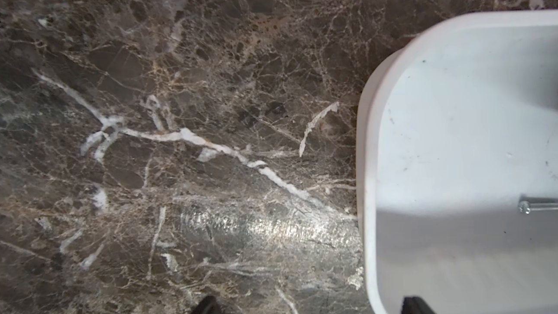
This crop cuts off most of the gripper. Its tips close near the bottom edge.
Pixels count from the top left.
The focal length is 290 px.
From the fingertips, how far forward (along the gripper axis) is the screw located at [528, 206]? 0.108 metres
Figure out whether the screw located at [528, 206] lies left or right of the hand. Right
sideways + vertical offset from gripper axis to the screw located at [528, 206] 0.157 metres right; 0.043 metres down
